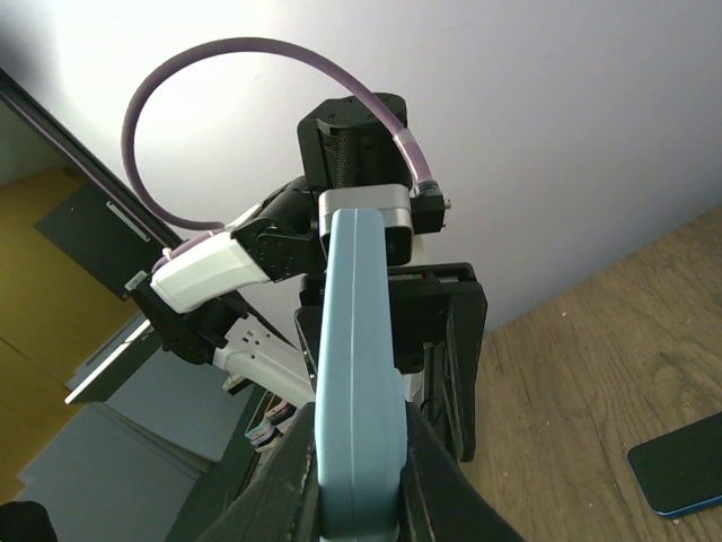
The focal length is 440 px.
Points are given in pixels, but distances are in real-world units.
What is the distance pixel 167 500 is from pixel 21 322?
1663 millimetres

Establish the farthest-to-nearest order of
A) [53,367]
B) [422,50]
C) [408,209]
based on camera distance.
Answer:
[53,367]
[422,50]
[408,209]

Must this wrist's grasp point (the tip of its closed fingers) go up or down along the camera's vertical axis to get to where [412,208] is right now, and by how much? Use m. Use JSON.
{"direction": "up", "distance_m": 0.064}

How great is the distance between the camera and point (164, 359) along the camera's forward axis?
3413 millimetres

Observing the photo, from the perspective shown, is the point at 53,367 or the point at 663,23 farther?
the point at 53,367

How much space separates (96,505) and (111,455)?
31.9cm

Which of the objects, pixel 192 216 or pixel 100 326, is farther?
pixel 100 326

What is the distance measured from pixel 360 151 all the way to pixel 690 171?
629 millimetres

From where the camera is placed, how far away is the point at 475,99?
0.648 metres

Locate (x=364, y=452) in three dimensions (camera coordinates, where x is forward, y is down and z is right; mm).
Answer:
(63, 26, 1)

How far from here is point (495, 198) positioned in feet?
2.346

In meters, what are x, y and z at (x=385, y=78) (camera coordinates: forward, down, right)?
(0.650, -0.285, 0.039)

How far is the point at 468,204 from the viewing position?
0.727m

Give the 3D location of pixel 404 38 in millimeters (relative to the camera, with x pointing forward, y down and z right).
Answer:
(621, -329, 65)

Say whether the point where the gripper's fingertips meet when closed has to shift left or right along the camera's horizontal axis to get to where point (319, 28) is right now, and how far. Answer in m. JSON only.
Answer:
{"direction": "left", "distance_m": 0.058}

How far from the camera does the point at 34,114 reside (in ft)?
2.451

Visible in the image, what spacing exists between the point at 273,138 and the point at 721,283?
2.109 ft

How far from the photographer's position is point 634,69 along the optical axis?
0.600 metres

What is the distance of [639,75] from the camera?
0.602 m

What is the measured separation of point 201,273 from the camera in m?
0.432

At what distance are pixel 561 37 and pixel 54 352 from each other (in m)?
3.742

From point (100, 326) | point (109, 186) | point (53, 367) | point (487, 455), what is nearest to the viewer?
point (487, 455)

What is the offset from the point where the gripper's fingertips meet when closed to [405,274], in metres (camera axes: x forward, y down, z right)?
(0.156, -0.032, 0.025)

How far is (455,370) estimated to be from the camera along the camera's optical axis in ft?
0.703

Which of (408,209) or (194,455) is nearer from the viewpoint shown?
(408,209)

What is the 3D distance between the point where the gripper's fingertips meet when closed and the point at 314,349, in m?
0.137

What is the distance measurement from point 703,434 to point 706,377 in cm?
6.9
